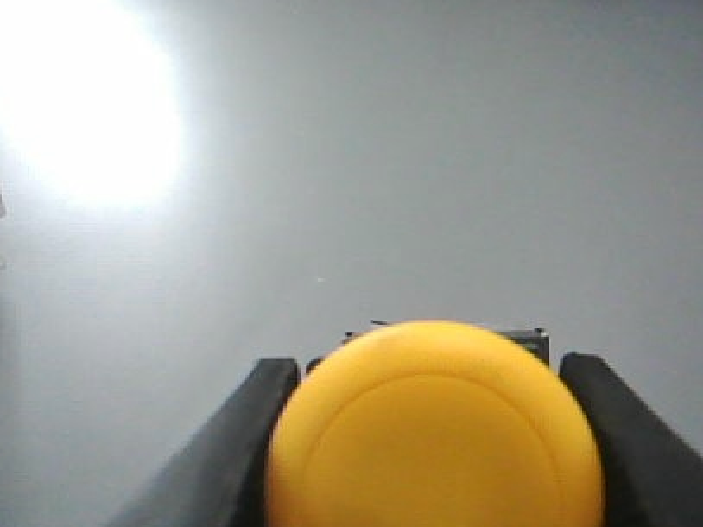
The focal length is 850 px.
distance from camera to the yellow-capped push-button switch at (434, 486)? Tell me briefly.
The yellow-capped push-button switch at (434, 486) has a depth from the camera of 8.7 centimetres.
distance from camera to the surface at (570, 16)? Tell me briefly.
The surface at (570, 16) has a depth from the camera of 287.6 centimetres.
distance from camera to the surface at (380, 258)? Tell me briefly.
The surface at (380, 258) has a depth from the camera of 183.6 centimetres.
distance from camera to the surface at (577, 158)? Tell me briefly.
The surface at (577, 158) has a depth from the camera of 215.4 centimetres.
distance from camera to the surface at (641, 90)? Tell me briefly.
The surface at (641, 90) has a depth from the camera of 244.7 centimetres.
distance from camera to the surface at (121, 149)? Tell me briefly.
The surface at (121, 149) has a depth from the camera of 217.7 centimetres.
